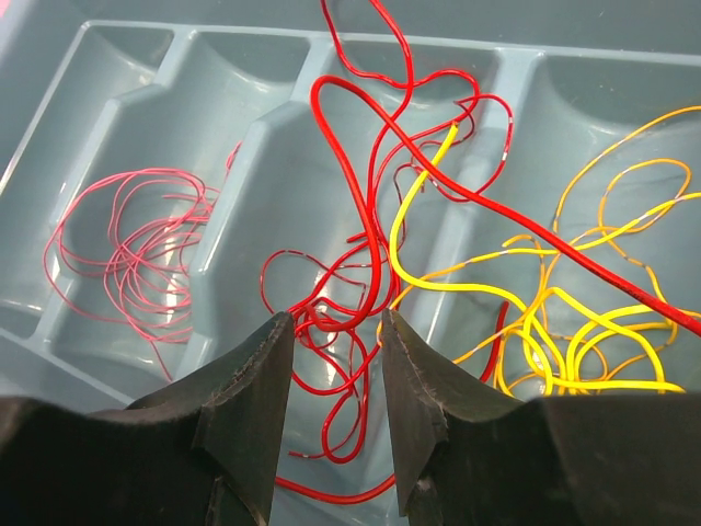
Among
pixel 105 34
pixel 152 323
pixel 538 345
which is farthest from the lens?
pixel 105 34

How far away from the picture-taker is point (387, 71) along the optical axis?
10.80 inches

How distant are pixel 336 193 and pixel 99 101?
245 millimetres

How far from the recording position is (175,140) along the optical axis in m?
0.32

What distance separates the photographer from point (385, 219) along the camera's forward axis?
27.7 cm

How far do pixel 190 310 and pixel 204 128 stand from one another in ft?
0.46

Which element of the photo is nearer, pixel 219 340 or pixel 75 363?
pixel 219 340

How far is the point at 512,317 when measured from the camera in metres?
0.23

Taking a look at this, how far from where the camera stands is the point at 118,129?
0.938 ft

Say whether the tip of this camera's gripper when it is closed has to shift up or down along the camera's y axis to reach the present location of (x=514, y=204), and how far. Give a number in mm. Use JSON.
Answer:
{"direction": "up", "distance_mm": 52}

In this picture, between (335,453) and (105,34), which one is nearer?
(335,453)

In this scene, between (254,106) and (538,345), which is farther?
(254,106)

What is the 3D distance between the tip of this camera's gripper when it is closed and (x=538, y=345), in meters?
0.09

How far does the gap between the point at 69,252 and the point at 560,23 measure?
0.31 m

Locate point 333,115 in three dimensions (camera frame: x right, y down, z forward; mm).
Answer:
(-12, -97, 278)

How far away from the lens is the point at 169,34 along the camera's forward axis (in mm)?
328

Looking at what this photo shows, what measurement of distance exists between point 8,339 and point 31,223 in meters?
0.11

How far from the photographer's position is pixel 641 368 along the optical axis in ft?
0.67

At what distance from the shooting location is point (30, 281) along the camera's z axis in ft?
1.13

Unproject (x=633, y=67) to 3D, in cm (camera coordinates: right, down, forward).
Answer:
(14.0, -9.9, 21.3)

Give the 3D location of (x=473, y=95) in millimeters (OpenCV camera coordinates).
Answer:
(73, -103, 261)

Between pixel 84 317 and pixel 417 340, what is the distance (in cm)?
26.5

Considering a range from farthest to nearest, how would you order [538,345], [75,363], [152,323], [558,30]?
[152,323]
[75,363]
[558,30]
[538,345]

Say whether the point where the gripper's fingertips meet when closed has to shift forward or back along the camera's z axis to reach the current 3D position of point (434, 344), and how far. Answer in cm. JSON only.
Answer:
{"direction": "forward", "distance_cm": 3.0}

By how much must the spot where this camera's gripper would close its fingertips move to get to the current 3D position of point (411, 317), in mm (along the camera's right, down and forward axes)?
(30, 3, 35)

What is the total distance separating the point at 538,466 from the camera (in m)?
0.03

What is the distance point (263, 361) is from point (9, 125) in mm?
366
